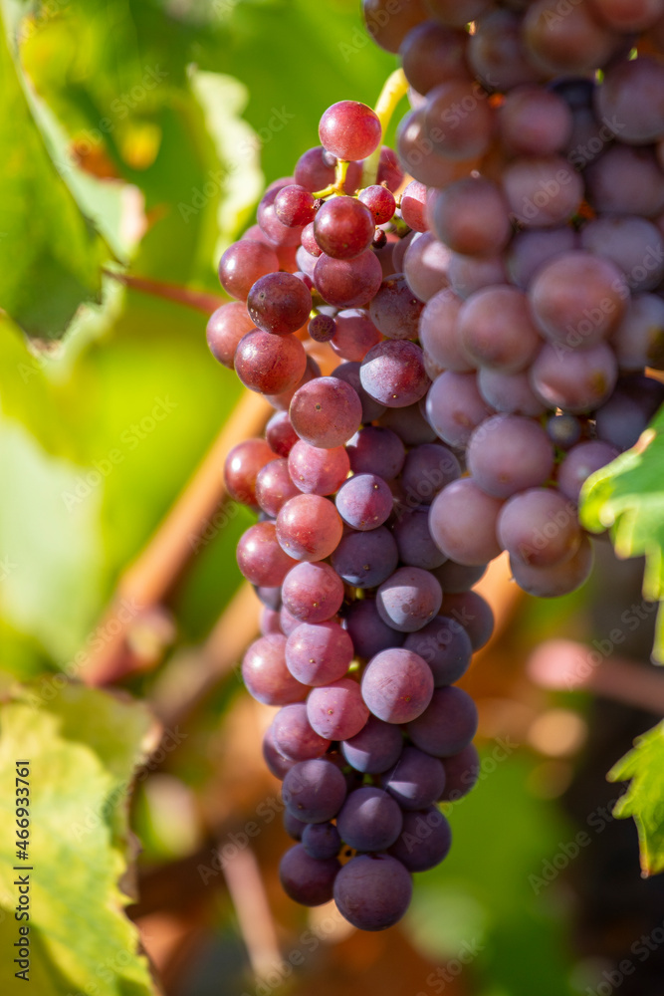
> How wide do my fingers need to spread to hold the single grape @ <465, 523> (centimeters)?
1.5cm
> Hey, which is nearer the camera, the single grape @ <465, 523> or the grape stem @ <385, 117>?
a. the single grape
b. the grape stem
a
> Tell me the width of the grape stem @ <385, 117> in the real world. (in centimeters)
0.4cm
